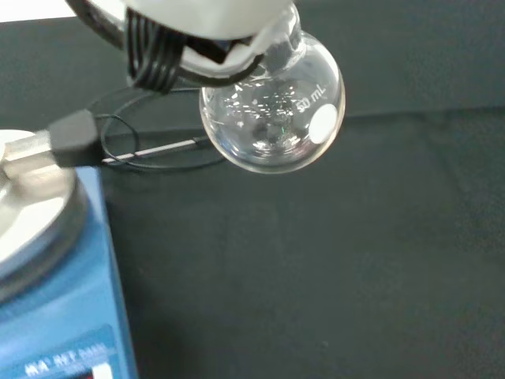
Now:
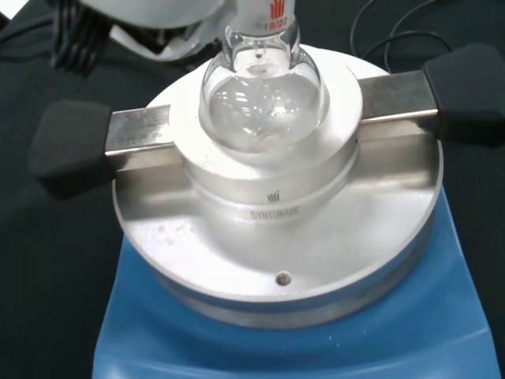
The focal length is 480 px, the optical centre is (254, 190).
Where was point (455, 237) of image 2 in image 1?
[97, 231]
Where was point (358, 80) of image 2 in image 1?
[5, 143]
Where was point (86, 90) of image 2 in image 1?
out of view
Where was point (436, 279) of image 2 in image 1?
[80, 258]
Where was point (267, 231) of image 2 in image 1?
out of view
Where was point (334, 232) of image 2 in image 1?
out of view
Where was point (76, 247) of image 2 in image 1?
out of view
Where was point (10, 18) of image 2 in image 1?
out of view
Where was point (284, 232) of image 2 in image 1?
out of view
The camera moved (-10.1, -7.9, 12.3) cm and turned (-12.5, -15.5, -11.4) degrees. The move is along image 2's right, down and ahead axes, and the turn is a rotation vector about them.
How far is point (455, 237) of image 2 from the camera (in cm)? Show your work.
Same point in image 1: (97, 231)
Lens distortion: small
Without the rotation = (97, 231) rotated by (12.5, 15.5, 11.4) degrees = (236, 108)
Disparity in x = 236 - 455 = -219 px
Pixels from centre = 236 - 254 = -18 px
Depth = (focal length · move right - pixels from centre · move ahead) / disparity = (480 · (-10.1) - (-18) · 12.3) / (-219) = (-4848 - (-221.4)) / (-219) = -4626.6 / (-219) = 21.1 cm
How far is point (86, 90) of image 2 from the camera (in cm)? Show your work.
Same point in image 1: out of view, so can't triangulate
Depth ≈ 39.5 cm
